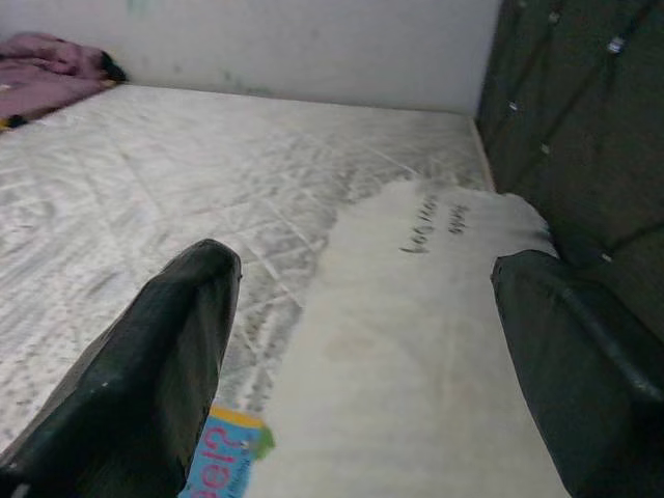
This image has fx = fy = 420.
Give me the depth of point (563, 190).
Roughly 57.9 cm.

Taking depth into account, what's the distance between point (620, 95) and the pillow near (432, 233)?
Roughly 25.3 cm.

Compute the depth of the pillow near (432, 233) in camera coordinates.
Roughly 50.8 cm.

